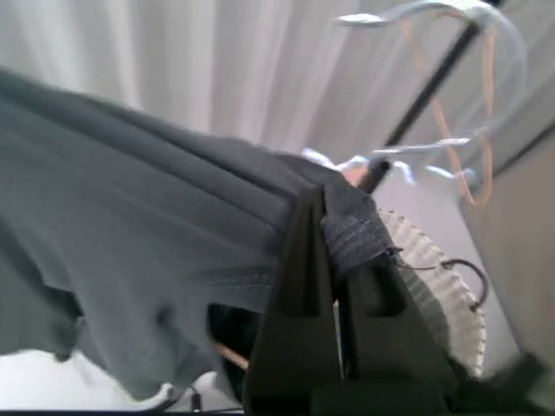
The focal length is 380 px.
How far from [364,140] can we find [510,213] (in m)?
0.640

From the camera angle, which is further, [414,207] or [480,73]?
[414,207]

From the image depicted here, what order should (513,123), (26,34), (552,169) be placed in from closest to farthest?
(26,34), (552,169), (513,123)

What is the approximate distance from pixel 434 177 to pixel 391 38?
0.808 meters

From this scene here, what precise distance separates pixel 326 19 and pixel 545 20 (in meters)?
0.652

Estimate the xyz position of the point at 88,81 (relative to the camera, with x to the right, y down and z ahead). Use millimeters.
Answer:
(-614, -413, 1243)

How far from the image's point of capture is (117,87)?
4.191ft

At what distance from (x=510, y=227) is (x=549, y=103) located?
0.485 m

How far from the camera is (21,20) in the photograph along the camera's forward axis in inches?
42.30

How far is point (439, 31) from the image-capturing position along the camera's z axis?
1109 mm

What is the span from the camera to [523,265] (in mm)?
1381

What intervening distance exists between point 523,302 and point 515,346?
175 mm

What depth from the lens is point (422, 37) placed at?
3.706ft

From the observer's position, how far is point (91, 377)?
1063 millimetres

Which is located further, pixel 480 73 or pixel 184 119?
pixel 184 119

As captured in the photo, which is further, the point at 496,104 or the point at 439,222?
the point at 439,222

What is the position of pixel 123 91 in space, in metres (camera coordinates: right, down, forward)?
(-0.520, -0.393, 1.290)

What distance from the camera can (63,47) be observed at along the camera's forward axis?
45.03 inches

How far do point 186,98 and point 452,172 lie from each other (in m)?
1.246

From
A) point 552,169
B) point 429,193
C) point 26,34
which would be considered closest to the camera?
point 26,34

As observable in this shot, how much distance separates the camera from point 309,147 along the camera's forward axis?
154.3cm

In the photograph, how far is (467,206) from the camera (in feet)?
5.357

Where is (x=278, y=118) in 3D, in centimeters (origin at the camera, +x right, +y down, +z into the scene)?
(0.5, -33.3, 140.1)
